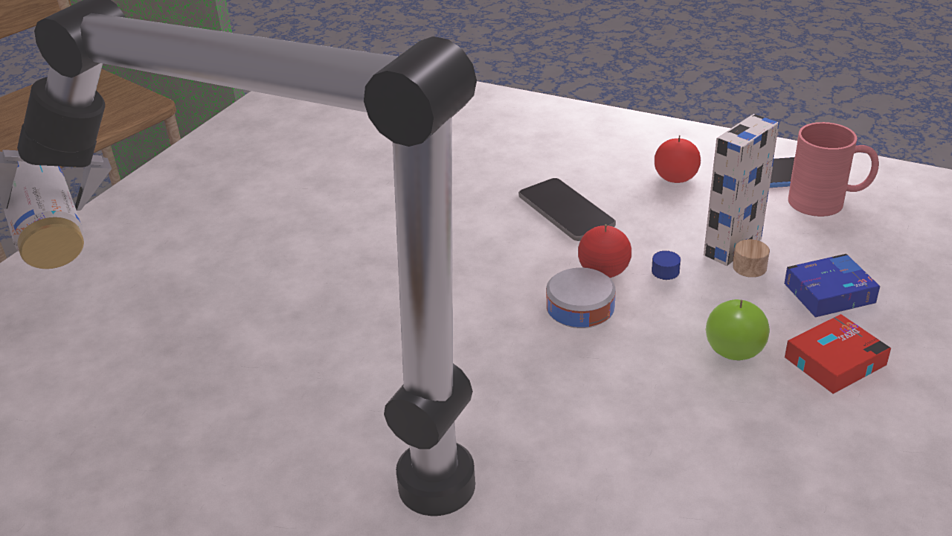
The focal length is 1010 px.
Measured from the camera, the farther of the box seen at (739,186) and the spot at pixel (587,187) is the spot at pixel (587,187).
The estimated depth of the phone seen at (565,208) from the camera is 4.7 feet.
From the viewpoint of this photo, the spot at pixel (267,176) is 5.1 feet away.
As for the spot at pixel (202,401) and the spot at pixel (245,150), the farther away is the spot at pixel (245,150).
